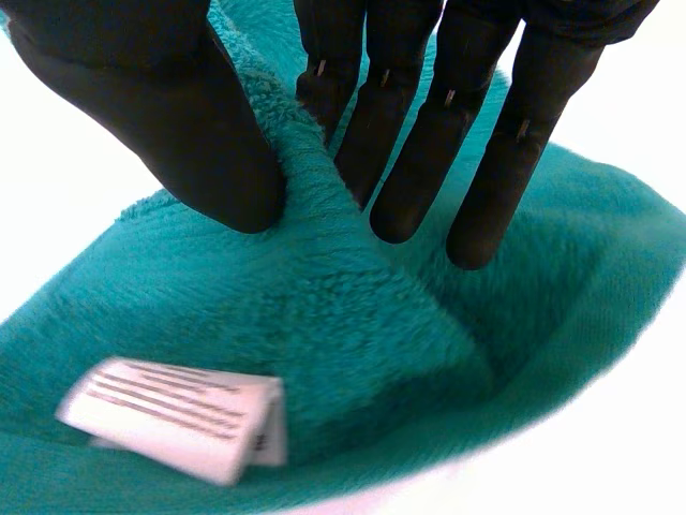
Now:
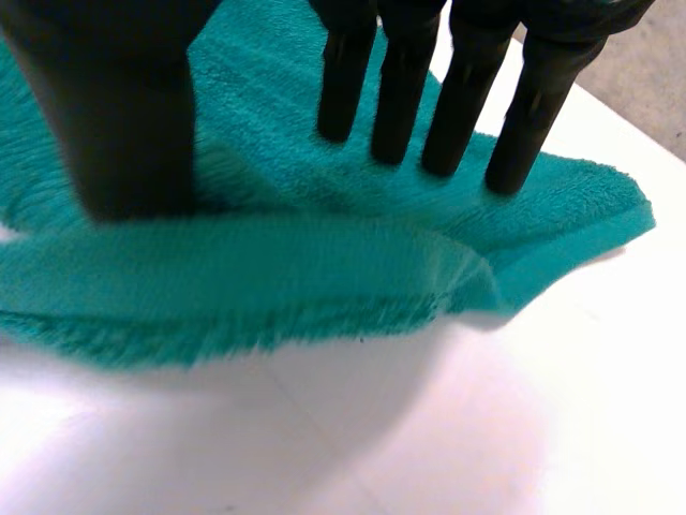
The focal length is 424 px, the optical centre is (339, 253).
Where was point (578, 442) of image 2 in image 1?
[661, 356]
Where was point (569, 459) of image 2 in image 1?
[653, 367]
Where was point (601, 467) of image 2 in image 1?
[677, 374]
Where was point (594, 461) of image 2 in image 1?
[672, 370]
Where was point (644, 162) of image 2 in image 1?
out of view
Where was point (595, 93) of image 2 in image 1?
out of view
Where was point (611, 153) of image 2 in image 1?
out of view
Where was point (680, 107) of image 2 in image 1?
out of view
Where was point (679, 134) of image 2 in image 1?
out of view
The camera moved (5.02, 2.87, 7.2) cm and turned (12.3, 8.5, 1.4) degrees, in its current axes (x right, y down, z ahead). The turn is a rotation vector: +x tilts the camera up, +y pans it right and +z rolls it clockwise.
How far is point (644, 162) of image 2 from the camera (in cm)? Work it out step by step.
In image 1: out of view, so can't triangulate
Estimated depth ≈ 42.0 cm
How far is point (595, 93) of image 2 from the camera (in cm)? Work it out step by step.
In image 1: out of view, so can't triangulate
Estimated depth ≈ 51.2 cm
